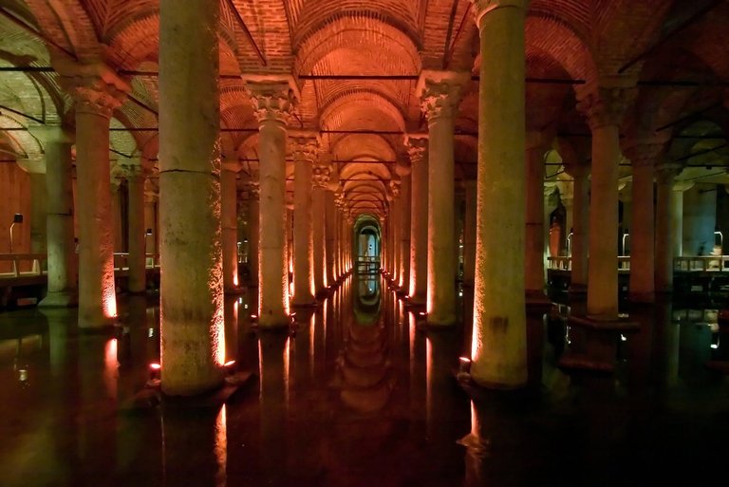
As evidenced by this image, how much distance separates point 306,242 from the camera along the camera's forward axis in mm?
11633

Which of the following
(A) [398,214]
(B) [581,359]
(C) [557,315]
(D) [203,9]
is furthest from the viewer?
(A) [398,214]

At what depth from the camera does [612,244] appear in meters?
9.02

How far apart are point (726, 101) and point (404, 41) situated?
774cm

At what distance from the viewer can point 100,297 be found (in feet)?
28.7

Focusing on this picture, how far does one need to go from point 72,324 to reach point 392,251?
707 inches

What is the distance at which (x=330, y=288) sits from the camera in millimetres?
18891

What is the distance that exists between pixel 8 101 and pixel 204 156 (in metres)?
12.9

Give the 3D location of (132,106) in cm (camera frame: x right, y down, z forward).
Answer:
(-822, -484, 1449)

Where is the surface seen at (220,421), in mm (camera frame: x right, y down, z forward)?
(-1459, 1810, 4148)

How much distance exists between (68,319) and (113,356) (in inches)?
192

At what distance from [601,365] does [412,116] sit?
8.98 meters

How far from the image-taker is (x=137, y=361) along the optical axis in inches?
261

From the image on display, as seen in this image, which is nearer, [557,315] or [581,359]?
[581,359]

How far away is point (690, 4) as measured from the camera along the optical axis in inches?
339

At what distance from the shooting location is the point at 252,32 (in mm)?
8180

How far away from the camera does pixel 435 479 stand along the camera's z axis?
3.13 metres

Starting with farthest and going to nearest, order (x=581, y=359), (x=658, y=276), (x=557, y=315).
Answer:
(x=658, y=276) → (x=557, y=315) → (x=581, y=359)

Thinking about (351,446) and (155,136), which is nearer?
(351,446)

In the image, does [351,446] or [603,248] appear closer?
[351,446]

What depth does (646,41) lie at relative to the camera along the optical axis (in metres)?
8.56

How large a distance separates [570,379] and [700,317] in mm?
8221

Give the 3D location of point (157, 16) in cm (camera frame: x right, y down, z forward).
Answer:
(-441, -482, 869)
